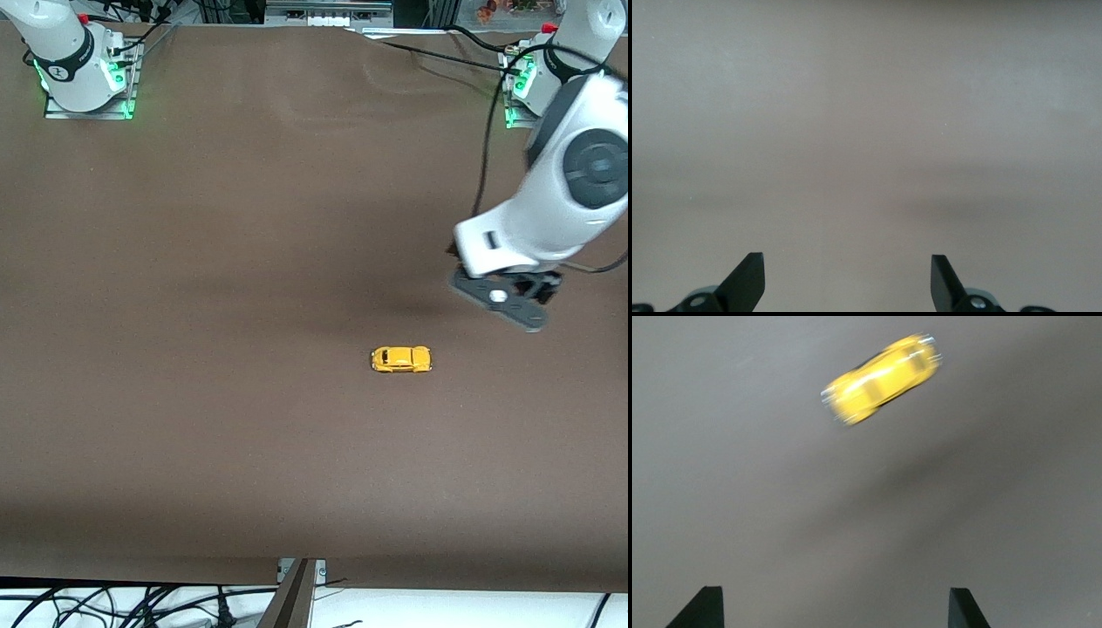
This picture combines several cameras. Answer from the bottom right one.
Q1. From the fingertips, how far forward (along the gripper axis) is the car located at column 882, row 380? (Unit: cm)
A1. Around 21.1 centimeters

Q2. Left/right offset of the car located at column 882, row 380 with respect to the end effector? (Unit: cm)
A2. 2.9 centimeters right

